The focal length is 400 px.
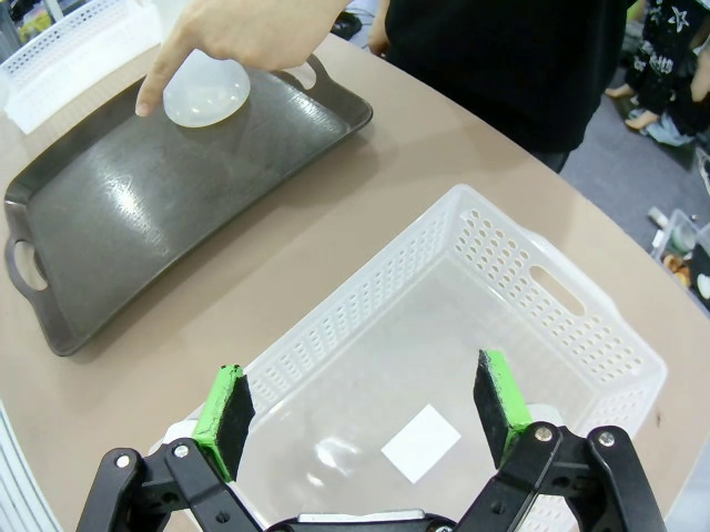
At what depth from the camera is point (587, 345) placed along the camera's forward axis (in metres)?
0.279

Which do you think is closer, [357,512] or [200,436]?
[200,436]

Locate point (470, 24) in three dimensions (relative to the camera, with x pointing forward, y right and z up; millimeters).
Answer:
(397, 135, 298)

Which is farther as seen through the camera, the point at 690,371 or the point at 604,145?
the point at 604,145

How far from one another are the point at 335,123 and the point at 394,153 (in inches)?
2.88

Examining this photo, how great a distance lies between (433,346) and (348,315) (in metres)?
0.077

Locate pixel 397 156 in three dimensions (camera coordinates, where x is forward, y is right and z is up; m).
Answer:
(0.397, 0.042, 0.123)

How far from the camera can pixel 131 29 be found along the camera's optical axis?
1.468 ft

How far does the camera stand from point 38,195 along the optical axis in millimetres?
384

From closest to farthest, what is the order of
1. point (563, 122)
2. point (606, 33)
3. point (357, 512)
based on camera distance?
point (357, 512) < point (606, 33) < point (563, 122)

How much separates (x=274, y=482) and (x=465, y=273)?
0.759ft

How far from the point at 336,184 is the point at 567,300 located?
0.795 feet

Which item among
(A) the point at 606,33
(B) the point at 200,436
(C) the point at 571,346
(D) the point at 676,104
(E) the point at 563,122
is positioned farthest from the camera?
(D) the point at 676,104

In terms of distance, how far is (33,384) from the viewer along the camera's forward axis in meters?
0.292

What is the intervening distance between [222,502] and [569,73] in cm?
50.9

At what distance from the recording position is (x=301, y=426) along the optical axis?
0.287m

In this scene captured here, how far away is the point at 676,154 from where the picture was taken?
166.3 cm

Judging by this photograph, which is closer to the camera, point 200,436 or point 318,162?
point 200,436

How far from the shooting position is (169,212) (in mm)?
366

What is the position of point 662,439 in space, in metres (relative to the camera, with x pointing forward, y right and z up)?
(0.271, 0.282, -0.149)

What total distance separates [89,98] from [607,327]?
68.5 centimetres

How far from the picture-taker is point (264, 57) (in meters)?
0.231

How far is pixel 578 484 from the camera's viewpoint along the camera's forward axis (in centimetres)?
8.3
